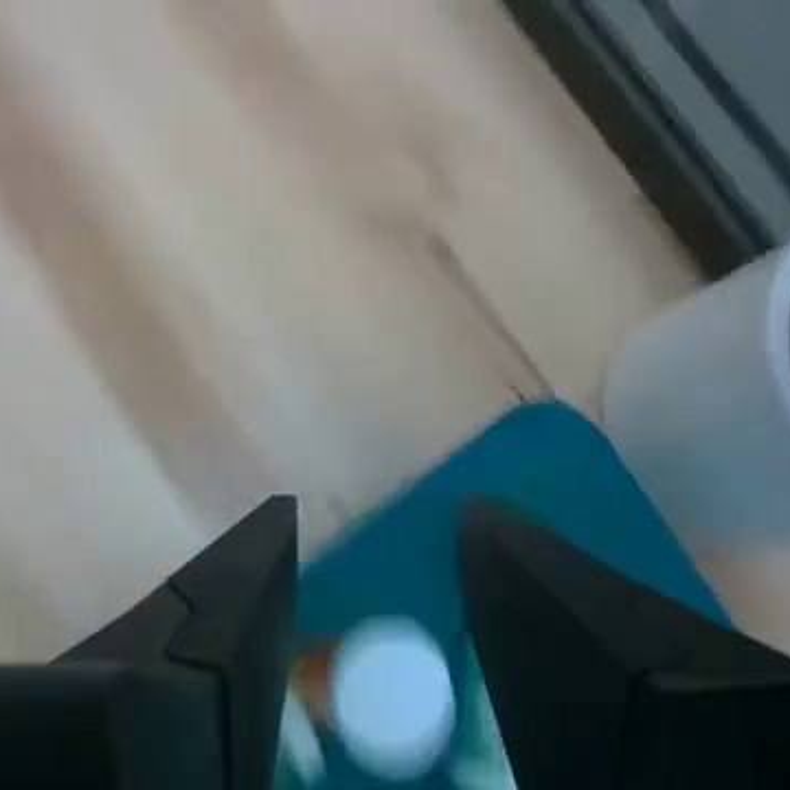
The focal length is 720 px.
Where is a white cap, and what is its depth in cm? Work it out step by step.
Pixel: (389, 676)
Edges: (330, 700), (453, 700)
Size in the image = 453 − 330 = 123 px
Actual size ≈ 2.6 cm
Depth = focal length × actual size ÷ size in the image = 720 × 2.6 ÷ 123 = 15.2 cm
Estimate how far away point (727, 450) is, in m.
0.208
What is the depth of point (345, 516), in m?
0.224
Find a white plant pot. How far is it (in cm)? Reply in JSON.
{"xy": [751, 479], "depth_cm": 20.6}
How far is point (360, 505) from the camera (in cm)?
22.7
